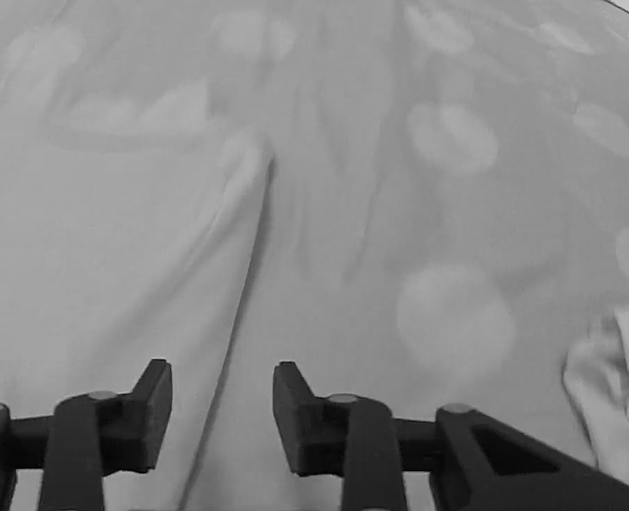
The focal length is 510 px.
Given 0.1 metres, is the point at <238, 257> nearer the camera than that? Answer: No
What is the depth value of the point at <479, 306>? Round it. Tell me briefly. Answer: Roughly 0.29 metres.
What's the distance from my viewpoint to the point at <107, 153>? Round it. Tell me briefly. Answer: Looks like 0.30 metres.
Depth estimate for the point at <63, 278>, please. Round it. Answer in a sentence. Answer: That's 0.25 metres.
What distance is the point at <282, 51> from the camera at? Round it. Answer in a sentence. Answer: It's 0.39 metres away.
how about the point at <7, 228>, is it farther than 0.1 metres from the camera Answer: Yes
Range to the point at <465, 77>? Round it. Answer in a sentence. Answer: I'd estimate 0.41 metres.
